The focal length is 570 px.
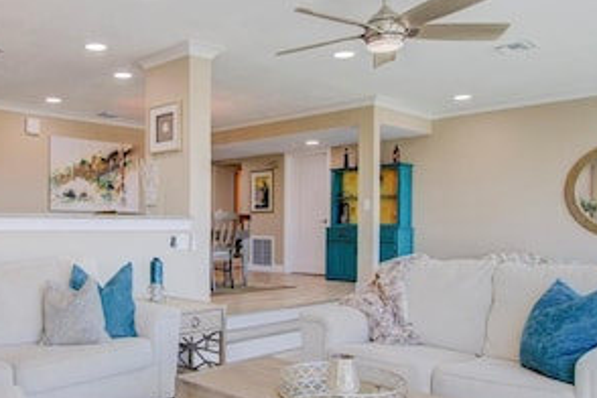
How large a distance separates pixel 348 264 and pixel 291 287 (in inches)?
62.5

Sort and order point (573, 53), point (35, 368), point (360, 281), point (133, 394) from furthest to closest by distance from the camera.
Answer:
point (360, 281) → point (573, 53) → point (133, 394) → point (35, 368)

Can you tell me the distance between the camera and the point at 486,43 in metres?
5.16

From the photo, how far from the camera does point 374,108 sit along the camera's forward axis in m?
7.14

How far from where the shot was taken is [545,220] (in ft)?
25.0

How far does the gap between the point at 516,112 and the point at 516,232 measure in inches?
57.8

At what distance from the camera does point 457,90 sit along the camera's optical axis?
6937 millimetres

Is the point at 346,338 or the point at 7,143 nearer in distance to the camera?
the point at 346,338

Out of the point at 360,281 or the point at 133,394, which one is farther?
the point at 360,281

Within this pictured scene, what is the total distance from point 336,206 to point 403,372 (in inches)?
251

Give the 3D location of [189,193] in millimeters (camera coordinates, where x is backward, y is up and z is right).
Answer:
(-4591, 40, -907)

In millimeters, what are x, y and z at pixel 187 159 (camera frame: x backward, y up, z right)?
(-4550, 320, -916)

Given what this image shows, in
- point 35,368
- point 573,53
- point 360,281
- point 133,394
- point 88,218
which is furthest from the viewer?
point 360,281

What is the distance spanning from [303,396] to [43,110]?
230 inches

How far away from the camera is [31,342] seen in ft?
9.67

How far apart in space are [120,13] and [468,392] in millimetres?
3071

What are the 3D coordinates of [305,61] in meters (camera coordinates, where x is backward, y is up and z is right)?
(-5.36, 1.25, 0.01)

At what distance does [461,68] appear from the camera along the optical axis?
19.4 ft

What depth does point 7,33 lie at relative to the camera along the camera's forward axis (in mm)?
4030

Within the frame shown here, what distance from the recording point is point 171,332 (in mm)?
3284

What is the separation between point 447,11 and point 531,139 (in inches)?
190

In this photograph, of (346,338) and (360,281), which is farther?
(360,281)

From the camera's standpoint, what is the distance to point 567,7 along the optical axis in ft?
14.2
